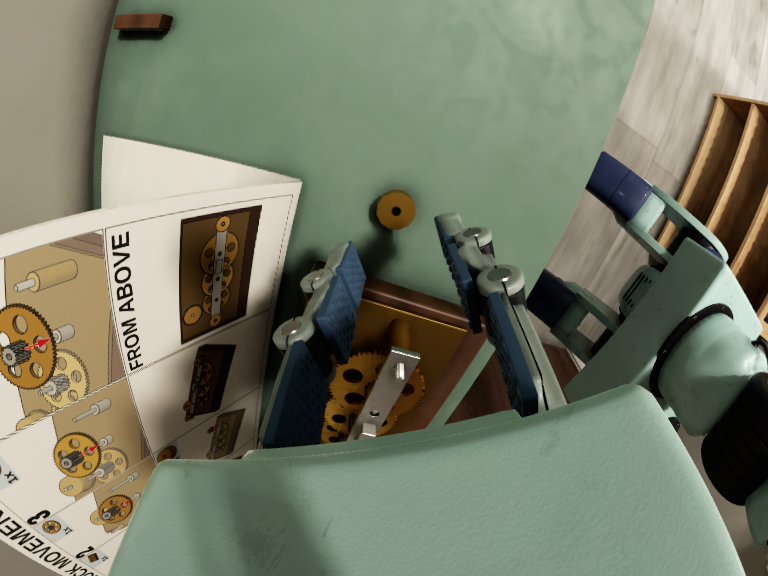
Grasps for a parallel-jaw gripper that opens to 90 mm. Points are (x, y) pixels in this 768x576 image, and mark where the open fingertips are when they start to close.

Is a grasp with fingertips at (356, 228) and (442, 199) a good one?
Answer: Yes

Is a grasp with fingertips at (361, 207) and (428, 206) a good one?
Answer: Yes

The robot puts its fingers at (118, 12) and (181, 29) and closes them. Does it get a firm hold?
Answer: No

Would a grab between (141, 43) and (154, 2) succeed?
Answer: Yes

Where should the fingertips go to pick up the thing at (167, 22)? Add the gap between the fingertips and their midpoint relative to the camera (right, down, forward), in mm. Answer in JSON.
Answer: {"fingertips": [[141, 43], [151, 3]], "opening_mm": 34, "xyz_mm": [-181, -201, 161]}

